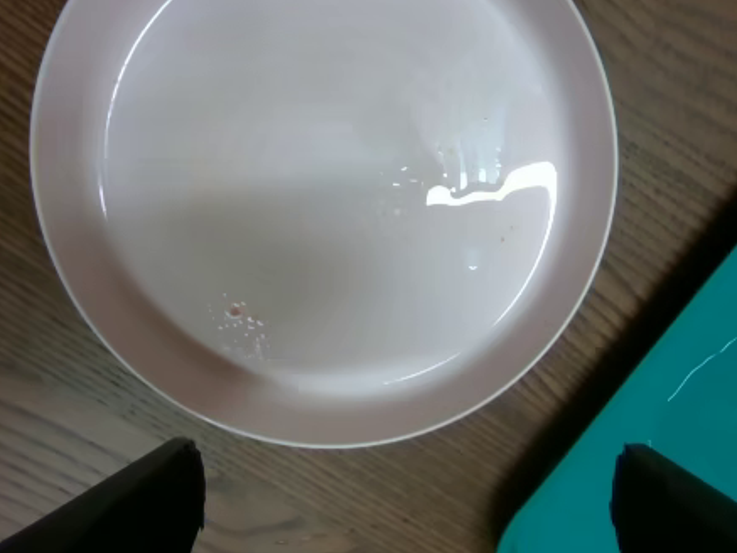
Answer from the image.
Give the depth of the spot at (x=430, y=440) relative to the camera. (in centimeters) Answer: 23.0 cm.
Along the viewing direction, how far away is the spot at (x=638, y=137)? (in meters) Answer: 0.205 m.
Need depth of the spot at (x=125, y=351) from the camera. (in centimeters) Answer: 19.7 cm.
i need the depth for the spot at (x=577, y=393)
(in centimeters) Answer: 23.0 cm.
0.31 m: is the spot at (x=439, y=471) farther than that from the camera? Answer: No.
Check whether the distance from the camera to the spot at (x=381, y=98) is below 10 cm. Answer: No.
